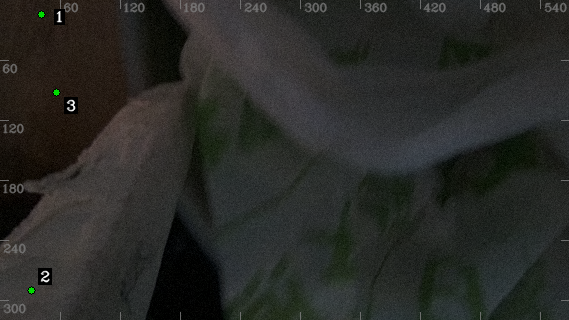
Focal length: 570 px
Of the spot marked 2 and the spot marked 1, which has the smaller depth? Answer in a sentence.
From the camera's viewpoint, the closer of the spot marked 2 and the spot marked 1 is the spot marked 2.
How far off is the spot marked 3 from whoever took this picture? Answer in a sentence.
The spot marked 3 is at a depth of 55.0 centimetres.
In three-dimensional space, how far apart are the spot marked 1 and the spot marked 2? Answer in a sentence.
The straight-line distance between the spot marked 1 and the spot marked 2 is 48.3 centimetres.
